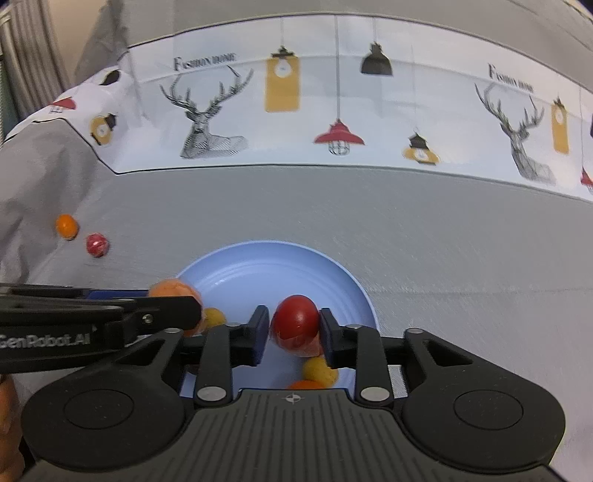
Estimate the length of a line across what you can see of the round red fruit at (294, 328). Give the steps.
Actual size ~ 2.8 cm
Edges: (294, 295), (294, 349)
Size in pixels = 349 - 295 = 54 px
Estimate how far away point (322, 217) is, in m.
0.33
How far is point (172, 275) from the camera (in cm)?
28.6
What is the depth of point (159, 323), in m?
0.12
